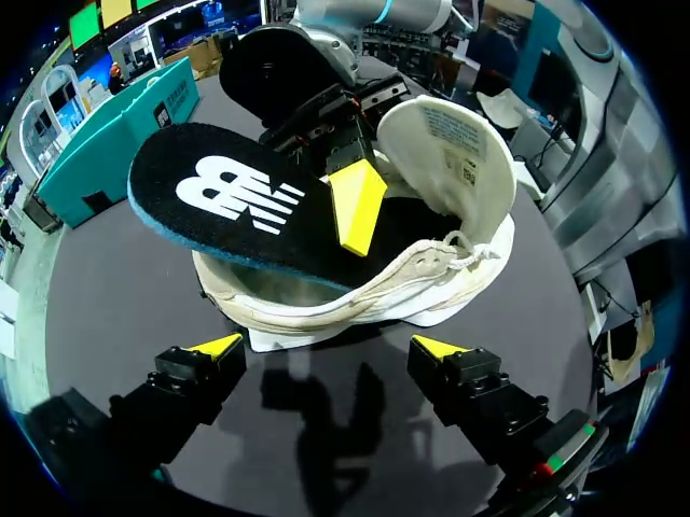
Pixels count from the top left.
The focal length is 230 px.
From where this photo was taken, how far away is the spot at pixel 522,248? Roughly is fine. 240mm.
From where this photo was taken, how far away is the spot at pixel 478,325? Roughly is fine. 194mm.
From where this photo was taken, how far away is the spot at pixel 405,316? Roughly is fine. 150mm.
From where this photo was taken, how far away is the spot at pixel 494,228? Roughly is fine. 105mm.
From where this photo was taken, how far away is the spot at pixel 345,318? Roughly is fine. 118mm.
